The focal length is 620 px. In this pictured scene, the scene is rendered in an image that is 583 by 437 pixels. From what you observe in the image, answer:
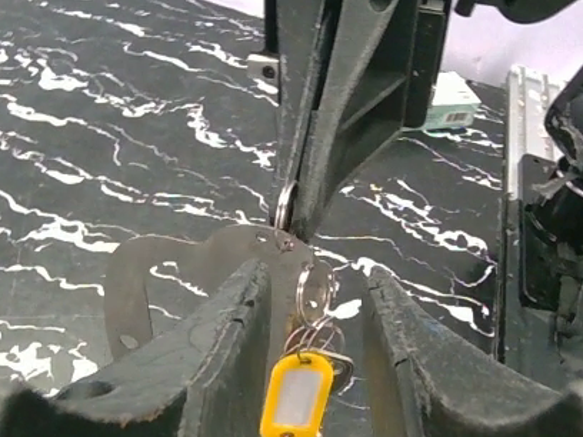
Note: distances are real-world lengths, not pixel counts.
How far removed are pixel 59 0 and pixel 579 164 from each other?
55.1 centimetres

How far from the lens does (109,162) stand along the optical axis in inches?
19.68

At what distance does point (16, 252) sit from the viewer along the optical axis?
0.419 m

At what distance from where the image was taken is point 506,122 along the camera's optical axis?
0.662 m

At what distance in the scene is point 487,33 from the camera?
725 mm

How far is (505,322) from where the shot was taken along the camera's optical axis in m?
0.453

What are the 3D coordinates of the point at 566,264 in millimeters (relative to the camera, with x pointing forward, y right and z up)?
(487, 223, -37)

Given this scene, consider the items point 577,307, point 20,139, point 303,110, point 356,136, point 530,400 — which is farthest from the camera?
point 20,139

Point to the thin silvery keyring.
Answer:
[283,202]

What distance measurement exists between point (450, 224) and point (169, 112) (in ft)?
0.880

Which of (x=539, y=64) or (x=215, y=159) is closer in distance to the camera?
(x=215, y=159)

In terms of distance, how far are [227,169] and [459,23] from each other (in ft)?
1.254

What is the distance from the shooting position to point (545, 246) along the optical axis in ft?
1.664

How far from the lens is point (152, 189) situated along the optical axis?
0.485 m

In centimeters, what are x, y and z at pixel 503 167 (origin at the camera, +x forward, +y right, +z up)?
(59.2, 20.8, 5.0)

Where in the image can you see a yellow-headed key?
[296,397]

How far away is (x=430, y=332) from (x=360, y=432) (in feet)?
0.958

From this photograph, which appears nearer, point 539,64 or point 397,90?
point 397,90

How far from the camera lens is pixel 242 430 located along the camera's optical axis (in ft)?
0.347
